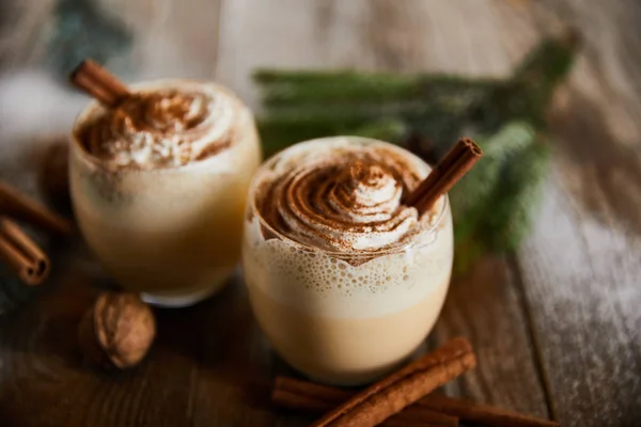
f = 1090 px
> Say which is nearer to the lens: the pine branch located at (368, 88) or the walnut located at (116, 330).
The walnut, it seems.
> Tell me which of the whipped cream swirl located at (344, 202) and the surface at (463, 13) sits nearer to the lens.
Pretty sure it's the whipped cream swirl located at (344, 202).
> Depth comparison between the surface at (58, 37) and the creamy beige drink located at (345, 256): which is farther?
That would be the surface at (58, 37).
